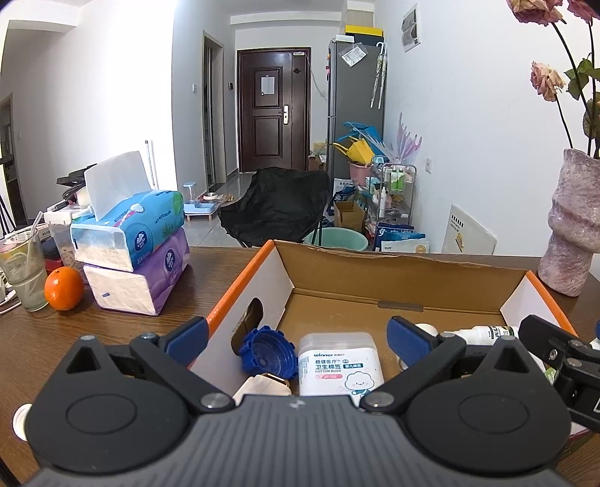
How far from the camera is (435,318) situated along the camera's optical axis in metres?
0.301

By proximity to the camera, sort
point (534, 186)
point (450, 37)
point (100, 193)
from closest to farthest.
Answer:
1. point (100, 193)
2. point (534, 186)
3. point (450, 37)

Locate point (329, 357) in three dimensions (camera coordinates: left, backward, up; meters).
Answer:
(-0.023, -0.202, -0.082)

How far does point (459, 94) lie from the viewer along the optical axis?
3.564 feet

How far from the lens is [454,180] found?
49.51 inches

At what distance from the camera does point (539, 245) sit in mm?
649

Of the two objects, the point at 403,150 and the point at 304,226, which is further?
the point at 403,150

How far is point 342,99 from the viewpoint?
8.170ft

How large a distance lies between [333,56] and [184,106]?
5.149 ft

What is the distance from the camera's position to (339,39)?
2183mm

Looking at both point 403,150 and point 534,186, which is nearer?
point 534,186

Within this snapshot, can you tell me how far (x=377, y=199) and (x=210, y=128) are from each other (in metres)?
2.507

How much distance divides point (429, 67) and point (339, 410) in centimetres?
195.0

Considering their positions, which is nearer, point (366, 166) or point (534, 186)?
point (534, 186)

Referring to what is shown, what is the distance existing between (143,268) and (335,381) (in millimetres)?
235

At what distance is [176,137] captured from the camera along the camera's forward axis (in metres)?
2.317

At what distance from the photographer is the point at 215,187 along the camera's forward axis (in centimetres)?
355.2

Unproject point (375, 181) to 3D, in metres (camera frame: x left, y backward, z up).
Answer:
(-0.577, -2.003, 0.509)

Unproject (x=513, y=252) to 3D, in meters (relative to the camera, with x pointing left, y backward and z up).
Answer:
(-0.772, -0.790, -0.010)

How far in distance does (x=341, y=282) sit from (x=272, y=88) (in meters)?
4.459

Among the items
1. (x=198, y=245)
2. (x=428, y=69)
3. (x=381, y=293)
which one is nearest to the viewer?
(x=381, y=293)

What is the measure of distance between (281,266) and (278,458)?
288mm

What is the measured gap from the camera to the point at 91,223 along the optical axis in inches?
9.70
